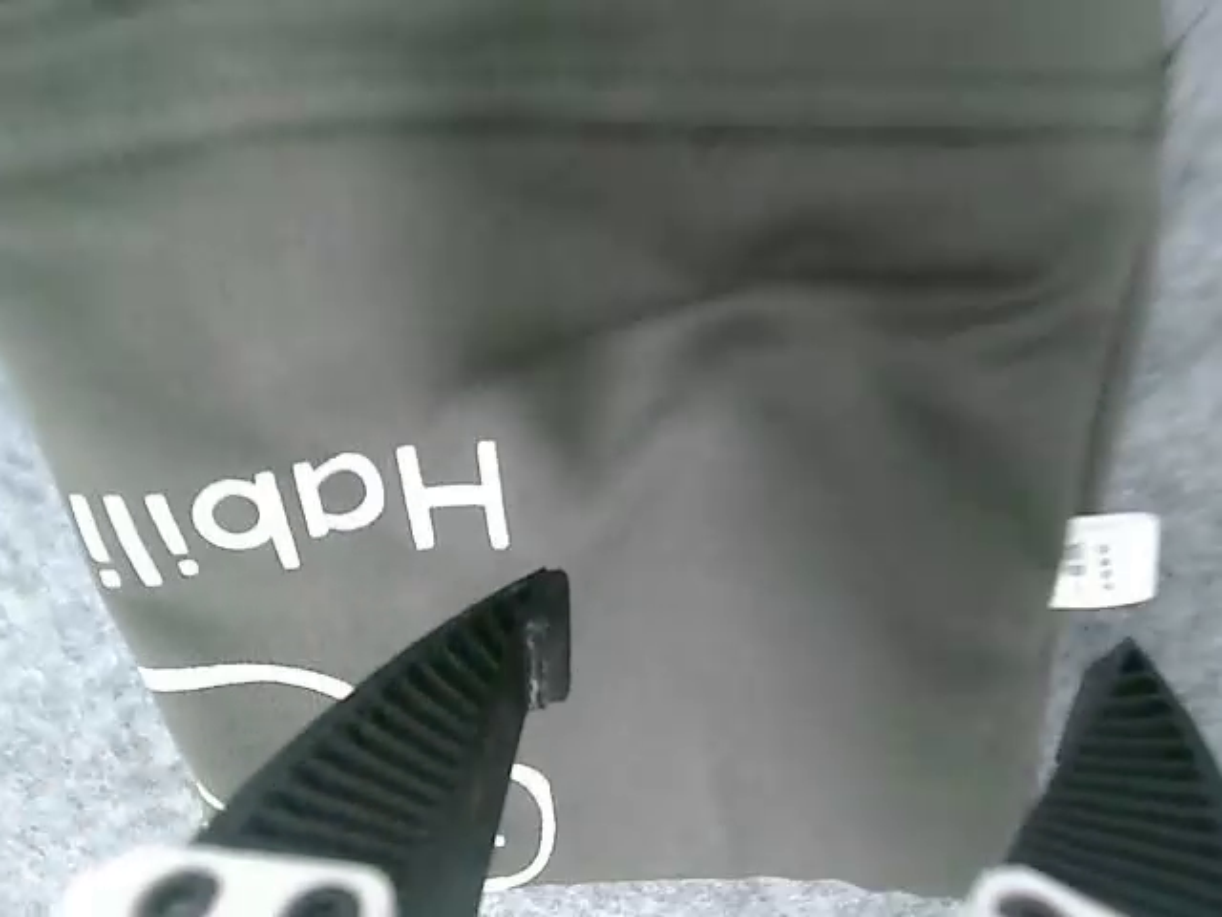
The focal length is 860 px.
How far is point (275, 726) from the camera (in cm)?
16.5
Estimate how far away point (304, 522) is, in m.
0.150
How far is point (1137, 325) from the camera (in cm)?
13.7
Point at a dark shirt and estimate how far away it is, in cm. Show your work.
Location: (766, 363)
Edge pixels: (42, 447), (1100, 447)
Size in pixels = 1100 - 42 = 1058 px
Real size ~ 18.0 cm
Depth = focal length * real size / size in pixels = 860 * 18.0 / 1058 = 14.6 cm
